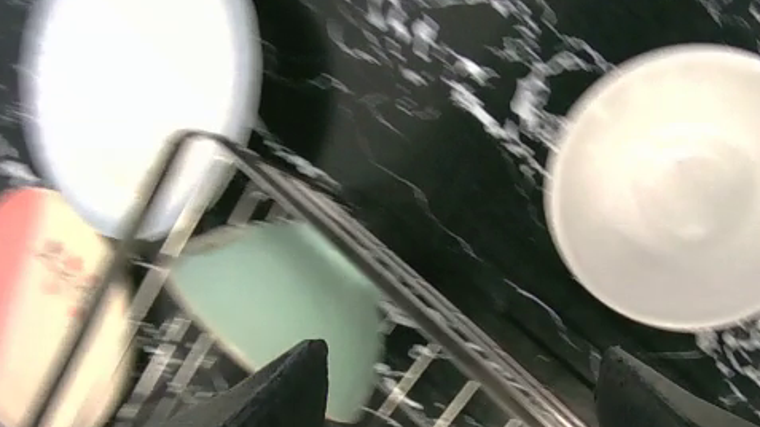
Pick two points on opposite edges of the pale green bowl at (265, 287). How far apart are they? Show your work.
Actual size ≈ 10.4 cm
Edge pixels: (205, 234), (375, 383)
Size in pixels = √((375 - 205)² + (383 - 234)²) = 226 px
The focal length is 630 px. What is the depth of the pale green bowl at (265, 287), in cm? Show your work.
Distance = focal length × actual size / size in pixels = 630 × 10.4 / 226 = 29.0 cm
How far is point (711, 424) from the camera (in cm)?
9.6
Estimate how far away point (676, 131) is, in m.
0.291
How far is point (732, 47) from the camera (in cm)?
30.2
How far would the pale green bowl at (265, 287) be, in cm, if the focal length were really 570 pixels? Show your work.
Distance = focal length × actual size / size in pixels = 570 × 10.4 / 226 = 26.2 cm
